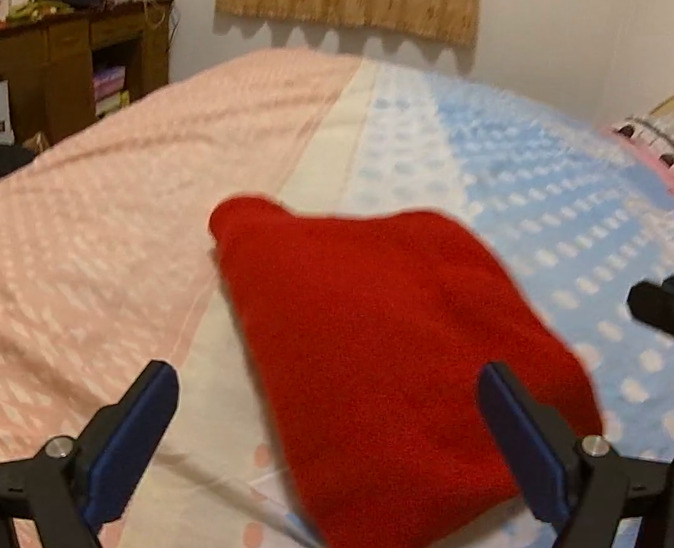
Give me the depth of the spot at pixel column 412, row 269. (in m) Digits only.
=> 0.254
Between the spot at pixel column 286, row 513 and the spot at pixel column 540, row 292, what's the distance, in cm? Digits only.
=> 29.2
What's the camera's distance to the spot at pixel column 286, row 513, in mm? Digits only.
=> 169
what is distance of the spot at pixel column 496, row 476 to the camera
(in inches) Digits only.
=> 5.9
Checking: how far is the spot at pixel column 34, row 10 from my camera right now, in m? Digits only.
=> 0.904
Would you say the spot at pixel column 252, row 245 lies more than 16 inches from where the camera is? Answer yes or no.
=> No
